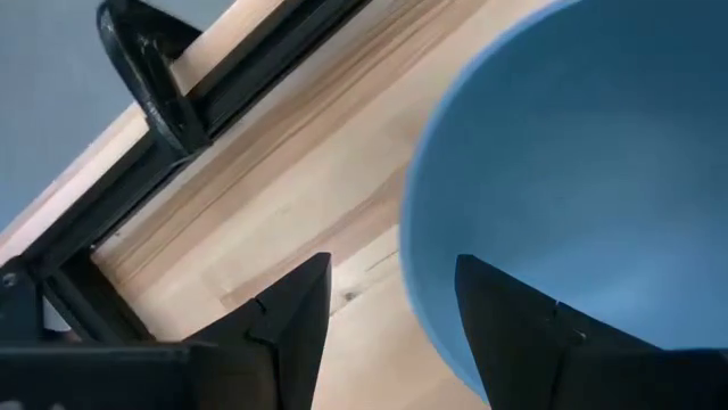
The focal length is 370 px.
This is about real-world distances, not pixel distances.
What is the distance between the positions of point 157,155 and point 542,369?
0.188m

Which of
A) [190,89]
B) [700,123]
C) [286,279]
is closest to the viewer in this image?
[286,279]

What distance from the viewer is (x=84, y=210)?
0.196m

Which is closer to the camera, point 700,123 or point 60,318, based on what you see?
point 700,123

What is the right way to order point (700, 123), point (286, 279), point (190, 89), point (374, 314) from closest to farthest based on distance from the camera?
point (286, 279) → point (700, 123) → point (190, 89) → point (374, 314)

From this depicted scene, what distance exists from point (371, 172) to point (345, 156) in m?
0.016

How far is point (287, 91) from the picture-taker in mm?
189

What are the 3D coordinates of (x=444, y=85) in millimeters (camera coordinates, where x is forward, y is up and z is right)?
(179, 59, 38)

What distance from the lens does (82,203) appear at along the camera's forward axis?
192 millimetres

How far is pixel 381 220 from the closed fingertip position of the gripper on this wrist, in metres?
0.084

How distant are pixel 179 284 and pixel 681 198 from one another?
25.4 centimetres

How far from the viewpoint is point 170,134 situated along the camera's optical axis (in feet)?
0.522

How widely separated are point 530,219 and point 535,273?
0.025 m

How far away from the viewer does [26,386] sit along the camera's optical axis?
1.38 inches

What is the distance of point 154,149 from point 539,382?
7.62 inches

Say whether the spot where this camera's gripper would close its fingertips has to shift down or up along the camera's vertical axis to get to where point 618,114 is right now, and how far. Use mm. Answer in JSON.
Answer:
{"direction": "up", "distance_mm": 56}

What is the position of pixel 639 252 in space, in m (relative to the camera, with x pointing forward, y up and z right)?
(0.161, -0.020, 0.121)

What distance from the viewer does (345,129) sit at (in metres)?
0.188

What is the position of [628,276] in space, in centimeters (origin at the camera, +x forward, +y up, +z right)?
(16.3, -3.0, 11.7)

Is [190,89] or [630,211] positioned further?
[190,89]

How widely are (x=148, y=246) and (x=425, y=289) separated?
170mm

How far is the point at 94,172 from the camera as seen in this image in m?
0.182

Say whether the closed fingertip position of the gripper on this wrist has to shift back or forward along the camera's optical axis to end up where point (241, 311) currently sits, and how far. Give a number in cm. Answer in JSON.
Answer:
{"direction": "back", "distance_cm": 4.0}

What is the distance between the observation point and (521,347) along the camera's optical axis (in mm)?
72

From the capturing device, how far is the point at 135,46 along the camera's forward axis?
15.6cm

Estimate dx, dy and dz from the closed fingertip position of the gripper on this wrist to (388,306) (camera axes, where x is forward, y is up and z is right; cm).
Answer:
(9.0, -3.4, 0.2)
